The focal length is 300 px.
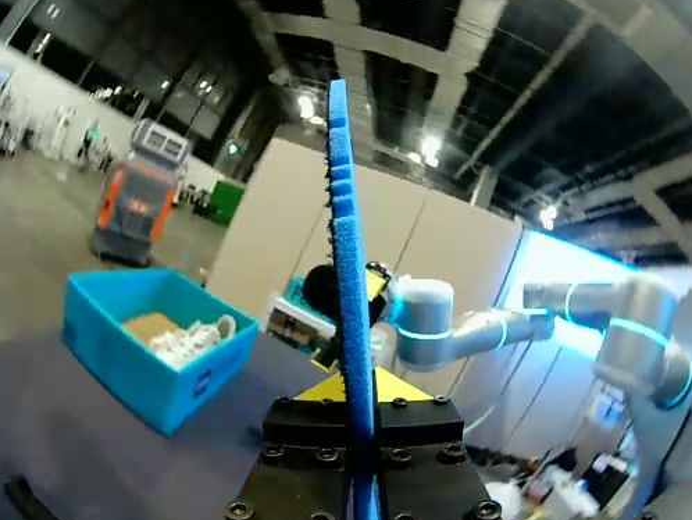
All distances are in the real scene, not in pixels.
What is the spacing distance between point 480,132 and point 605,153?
9.974 ft

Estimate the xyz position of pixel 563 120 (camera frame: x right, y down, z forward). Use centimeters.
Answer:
(414.5, -271.2, 403.3)

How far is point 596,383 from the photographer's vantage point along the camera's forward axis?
74.47 inches

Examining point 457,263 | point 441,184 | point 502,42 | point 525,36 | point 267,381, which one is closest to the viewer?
point 267,381

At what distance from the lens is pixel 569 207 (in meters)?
5.568

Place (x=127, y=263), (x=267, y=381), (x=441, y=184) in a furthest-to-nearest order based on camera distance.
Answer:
(x=441, y=184) → (x=127, y=263) → (x=267, y=381)

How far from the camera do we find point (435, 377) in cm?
204.7

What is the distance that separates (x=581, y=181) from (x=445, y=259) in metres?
5.822

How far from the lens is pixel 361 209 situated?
240.7 cm

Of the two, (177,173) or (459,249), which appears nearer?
(459,249)

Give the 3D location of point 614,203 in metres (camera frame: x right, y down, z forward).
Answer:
(6.052, -1.276, 4.469)

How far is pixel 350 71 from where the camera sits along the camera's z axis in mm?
5574

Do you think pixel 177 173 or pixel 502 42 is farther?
pixel 502 42

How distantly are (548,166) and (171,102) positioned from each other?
9.226m

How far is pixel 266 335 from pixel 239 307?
1.747 meters

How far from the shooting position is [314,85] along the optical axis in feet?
22.074

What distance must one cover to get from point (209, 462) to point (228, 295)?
244.2cm

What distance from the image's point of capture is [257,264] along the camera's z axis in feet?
8.452

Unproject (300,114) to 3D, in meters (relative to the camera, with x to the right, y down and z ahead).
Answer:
(-1.280, -3.953, 7.283)

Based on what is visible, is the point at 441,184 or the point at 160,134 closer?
the point at 160,134

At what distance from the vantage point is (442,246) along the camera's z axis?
217.4cm

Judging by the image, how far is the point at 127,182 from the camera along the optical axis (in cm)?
223.4

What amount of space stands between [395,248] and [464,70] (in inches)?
161.75
